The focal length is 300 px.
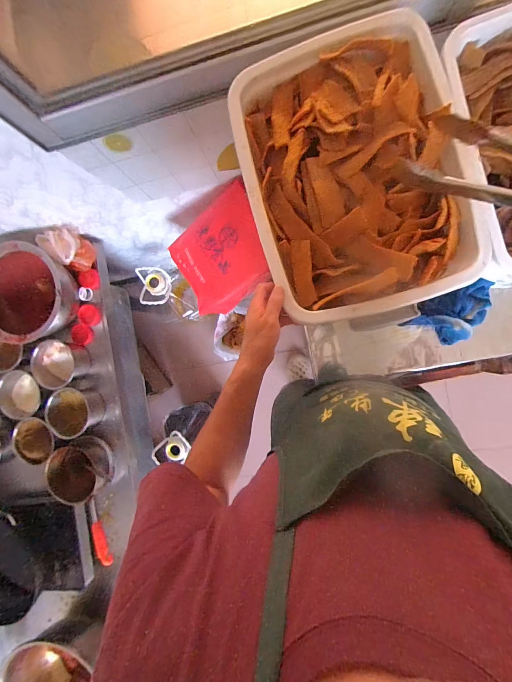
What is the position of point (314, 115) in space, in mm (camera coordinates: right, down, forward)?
(87, -334, 449)

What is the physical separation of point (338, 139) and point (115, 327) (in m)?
0.884

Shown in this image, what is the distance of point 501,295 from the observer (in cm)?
63.3

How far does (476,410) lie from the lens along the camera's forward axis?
4.731ft

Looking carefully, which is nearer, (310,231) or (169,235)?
(310,231)

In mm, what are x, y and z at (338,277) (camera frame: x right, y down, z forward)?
(128, -98, 467)

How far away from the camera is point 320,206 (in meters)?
0.461

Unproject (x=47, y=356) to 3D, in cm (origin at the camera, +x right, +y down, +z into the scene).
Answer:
(-67.1, 5.1, 97.4)

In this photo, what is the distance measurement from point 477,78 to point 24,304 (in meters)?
1.265

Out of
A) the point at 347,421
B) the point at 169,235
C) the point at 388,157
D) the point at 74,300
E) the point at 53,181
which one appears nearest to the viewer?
the point at 347,421

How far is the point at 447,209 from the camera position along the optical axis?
17.12 inches

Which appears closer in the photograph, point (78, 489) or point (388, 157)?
point (388, 157)

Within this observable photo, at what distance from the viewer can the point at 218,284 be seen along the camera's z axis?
2.884ft

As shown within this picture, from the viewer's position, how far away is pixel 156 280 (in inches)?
44.34

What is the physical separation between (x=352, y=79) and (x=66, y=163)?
0.590m

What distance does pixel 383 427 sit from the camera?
1.209 ft

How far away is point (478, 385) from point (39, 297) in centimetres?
187.8

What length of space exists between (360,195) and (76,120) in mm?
559

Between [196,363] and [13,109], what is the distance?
1178 millimetres

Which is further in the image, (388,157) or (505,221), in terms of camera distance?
(505,221)

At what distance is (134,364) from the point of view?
1.111m

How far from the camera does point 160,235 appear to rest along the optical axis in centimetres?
107.9

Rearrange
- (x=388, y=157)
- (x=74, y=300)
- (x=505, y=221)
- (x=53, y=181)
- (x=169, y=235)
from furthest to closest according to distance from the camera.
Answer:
(x=169, y=235)
(x=74, y=300)
(x=53, y=181)
(x=505, y=221)
(x=388, y=157)
